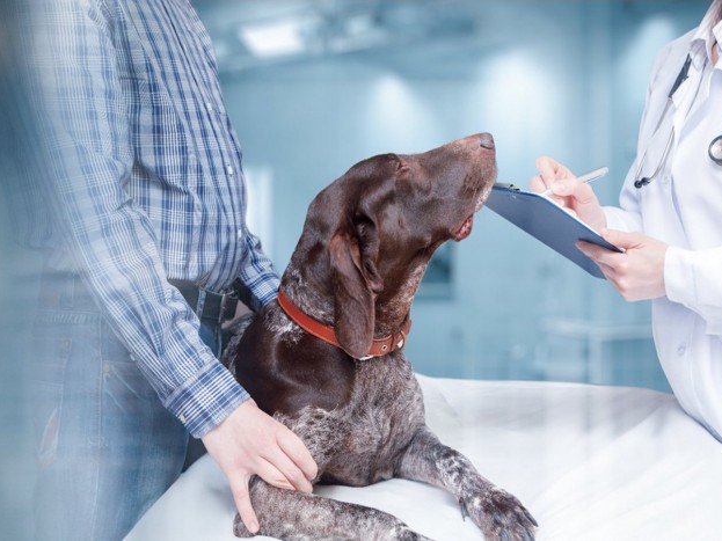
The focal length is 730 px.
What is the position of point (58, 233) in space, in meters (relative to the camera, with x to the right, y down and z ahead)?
(-0.35, -0.04, 0.83)

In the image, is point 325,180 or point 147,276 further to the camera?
point 325,180

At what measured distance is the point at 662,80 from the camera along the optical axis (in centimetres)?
150

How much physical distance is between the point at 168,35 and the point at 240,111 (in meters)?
0.65

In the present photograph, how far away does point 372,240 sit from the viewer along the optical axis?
4.03ft

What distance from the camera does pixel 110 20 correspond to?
3.53ft

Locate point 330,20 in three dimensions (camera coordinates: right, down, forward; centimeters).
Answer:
(-8, -65, 187)

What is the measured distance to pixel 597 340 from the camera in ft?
6.44

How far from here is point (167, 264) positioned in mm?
1199

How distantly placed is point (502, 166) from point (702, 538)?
1.12 m

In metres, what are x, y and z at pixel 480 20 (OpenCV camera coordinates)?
(0.33, -0.69, 2.02)

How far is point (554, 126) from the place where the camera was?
6.85 ft

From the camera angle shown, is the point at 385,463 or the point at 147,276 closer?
the point at 147,276

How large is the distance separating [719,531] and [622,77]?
135cm

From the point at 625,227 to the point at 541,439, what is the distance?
462mm

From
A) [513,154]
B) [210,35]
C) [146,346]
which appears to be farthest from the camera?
[513,154]

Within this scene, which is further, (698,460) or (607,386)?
(607,386)

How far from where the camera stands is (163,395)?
1.08m

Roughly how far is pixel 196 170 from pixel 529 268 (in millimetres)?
1132

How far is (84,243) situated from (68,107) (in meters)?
0.18

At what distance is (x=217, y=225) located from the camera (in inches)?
52.0

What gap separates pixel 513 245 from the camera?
6.88 feet

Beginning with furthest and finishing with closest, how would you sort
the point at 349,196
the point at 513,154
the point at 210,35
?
the point at 513,154
the point at 210,35
the point at 349,196
